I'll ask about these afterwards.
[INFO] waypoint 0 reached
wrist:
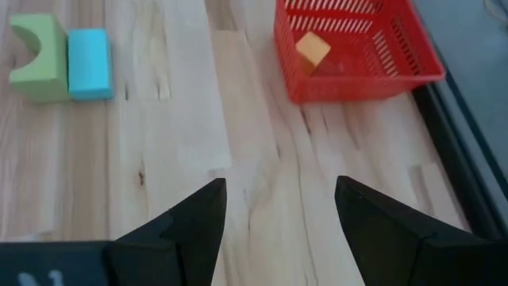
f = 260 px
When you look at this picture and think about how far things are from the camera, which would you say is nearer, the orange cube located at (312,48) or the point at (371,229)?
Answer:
the point at (371,229)
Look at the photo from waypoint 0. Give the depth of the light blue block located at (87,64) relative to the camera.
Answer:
roughly 20.9 centimeters
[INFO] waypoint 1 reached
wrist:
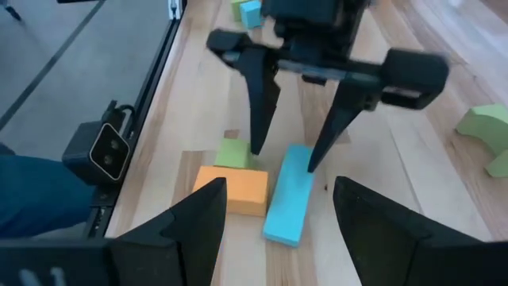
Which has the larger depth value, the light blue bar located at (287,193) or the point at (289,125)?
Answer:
the point at (289,125)
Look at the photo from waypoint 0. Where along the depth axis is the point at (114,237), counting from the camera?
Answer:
roughly 18.5 centimeters
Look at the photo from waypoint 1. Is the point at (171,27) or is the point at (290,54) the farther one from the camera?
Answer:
the point at (171,27)
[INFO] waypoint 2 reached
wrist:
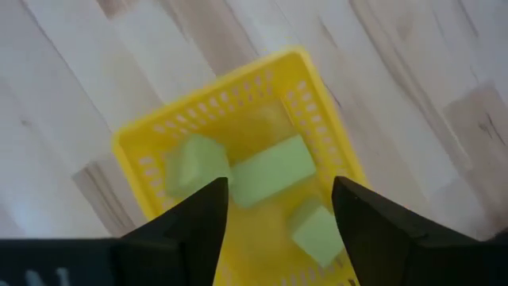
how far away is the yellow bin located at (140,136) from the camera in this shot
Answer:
roughly 14.5 centimeters
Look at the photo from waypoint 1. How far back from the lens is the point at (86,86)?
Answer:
roughly 174.2 centimeters
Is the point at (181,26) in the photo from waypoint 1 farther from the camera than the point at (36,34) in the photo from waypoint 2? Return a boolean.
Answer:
true
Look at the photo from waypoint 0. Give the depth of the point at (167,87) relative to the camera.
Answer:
roughly 23.6 centimeters
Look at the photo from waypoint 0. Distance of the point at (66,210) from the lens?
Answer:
roughly 18.3 centimeters
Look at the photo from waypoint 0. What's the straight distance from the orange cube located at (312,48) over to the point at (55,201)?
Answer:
roughly 24.8 centimeters
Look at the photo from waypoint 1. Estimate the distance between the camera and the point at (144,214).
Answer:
roughly 23.7 centimeters
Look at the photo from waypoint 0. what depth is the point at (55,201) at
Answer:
roughly 18.4 centimeters
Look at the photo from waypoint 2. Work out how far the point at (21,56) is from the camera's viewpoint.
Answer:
roughly 18.5 centimeters
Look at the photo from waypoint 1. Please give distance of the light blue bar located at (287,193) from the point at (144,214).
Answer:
roughly 13.2 centimeters
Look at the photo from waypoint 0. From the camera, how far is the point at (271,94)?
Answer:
roughly 25.9 centimeters
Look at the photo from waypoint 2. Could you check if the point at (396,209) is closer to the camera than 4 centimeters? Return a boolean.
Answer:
false
